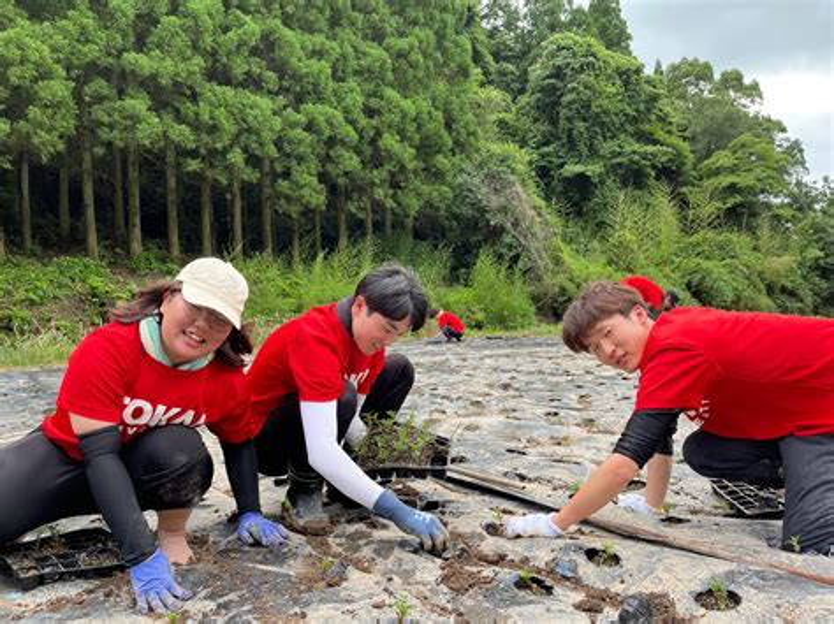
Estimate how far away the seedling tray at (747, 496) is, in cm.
349.4
